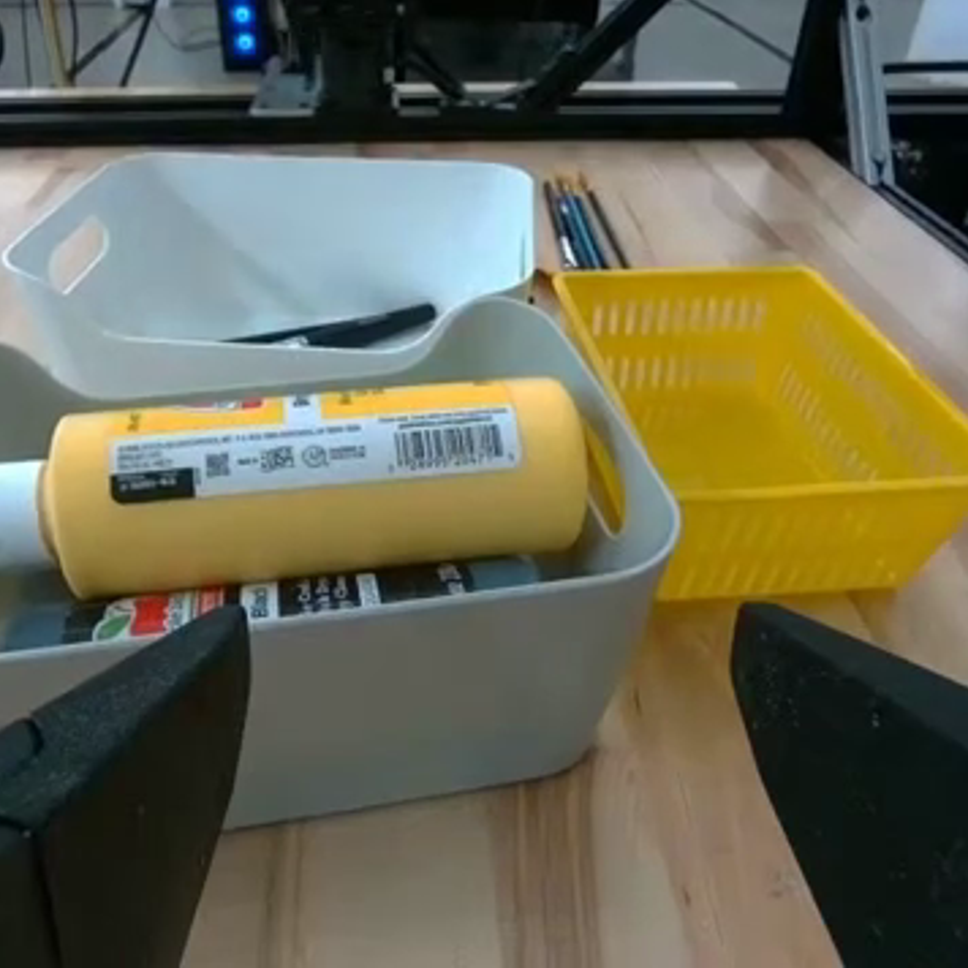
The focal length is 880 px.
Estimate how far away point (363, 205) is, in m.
0.418
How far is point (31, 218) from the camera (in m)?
0.567
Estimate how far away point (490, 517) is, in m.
0.231
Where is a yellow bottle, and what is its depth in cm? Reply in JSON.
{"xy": [314, 479], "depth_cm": 22.2}
